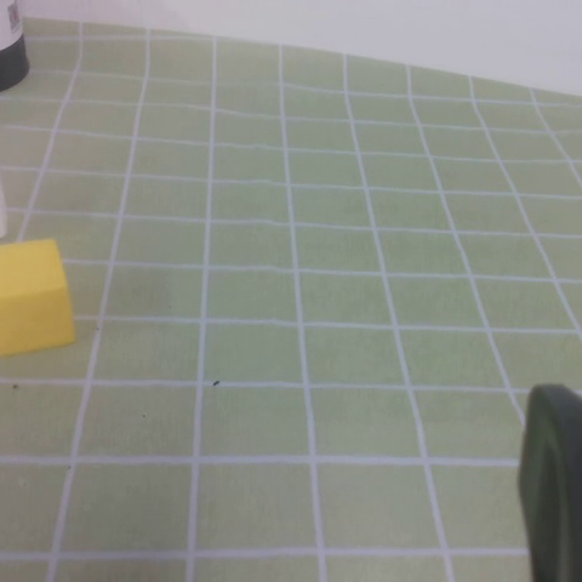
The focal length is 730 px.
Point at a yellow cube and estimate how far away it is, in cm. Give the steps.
Location: (22, 294)
Edge pixels: (13, 243), (33, 349)
Size in pixels = √((33 − 13)² + (349 − 243)²) = 108 px
Physical size ≈ 4.8 cm
Distance = focal length × physical size / size in pixels = 730 × 4.8 / 108 = 32.4 cm
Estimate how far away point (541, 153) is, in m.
0.530
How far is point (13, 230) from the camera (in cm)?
39.3
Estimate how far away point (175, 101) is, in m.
0.516
